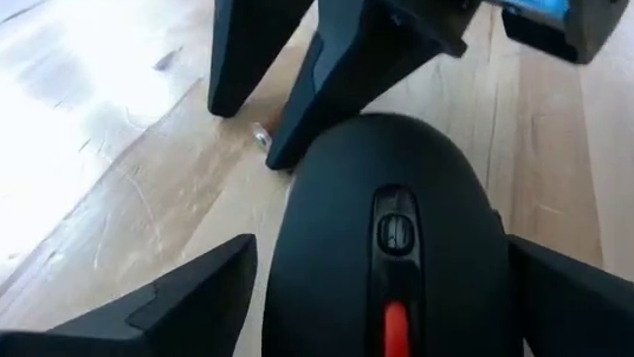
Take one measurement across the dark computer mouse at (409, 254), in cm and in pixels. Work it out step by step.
True span ≈ 5.4 cm
Endpoints: (275, 254), (506, 254)
Span in pixels = 506 - 275 = 231 px
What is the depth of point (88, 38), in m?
0.209
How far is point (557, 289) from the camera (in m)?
0.080
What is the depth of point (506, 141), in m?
0.158
